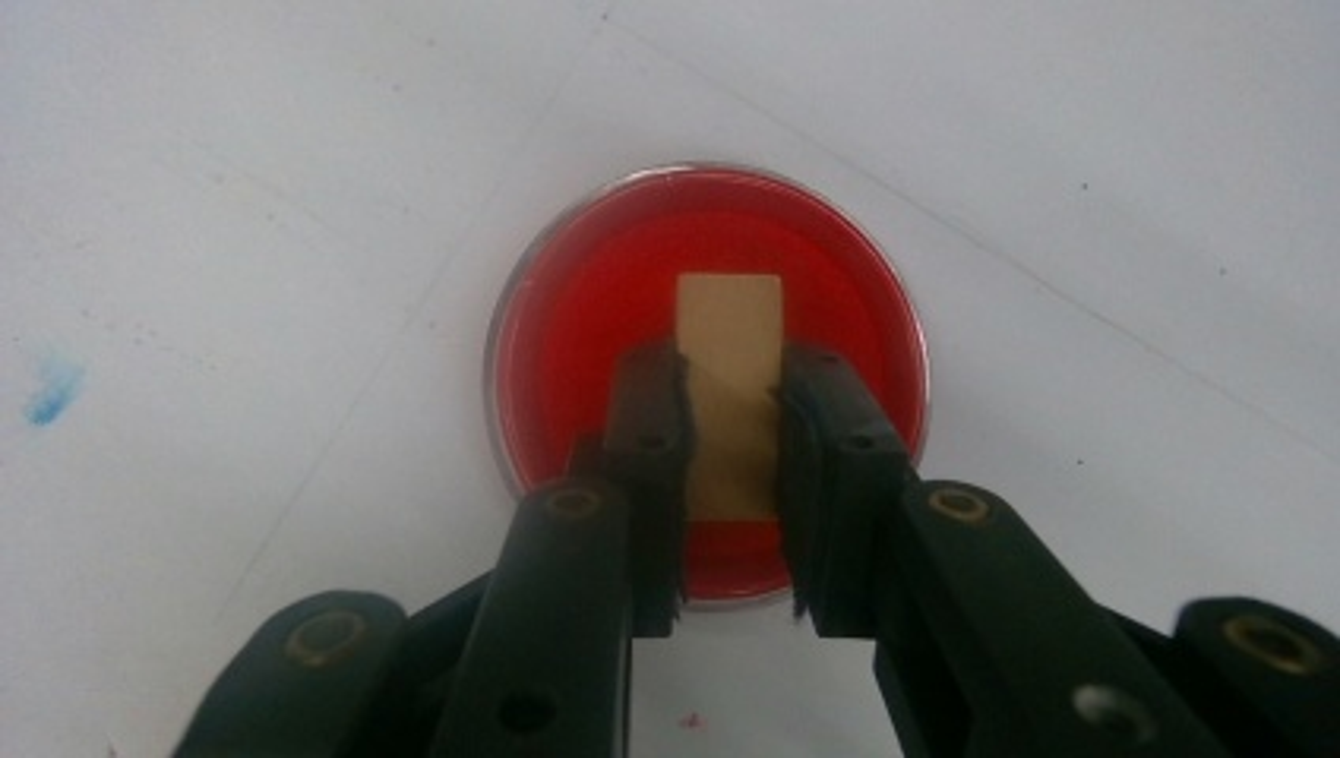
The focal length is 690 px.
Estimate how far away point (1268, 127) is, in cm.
15.8
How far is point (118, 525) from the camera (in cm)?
12.3
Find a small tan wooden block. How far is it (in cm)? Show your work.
Pixel: (728, 307)
Edges: (730, 276), (730, 519)
Size in the image = 519 - 276 = 243 px
Actual size ≈ 3.3 cm
Depth = focal length * actual size / size in the image = 690 * 3.3 / 243 = 9.4 cm
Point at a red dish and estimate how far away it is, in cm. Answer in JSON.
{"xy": [712, 219], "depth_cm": 12.7}
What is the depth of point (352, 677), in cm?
5.5
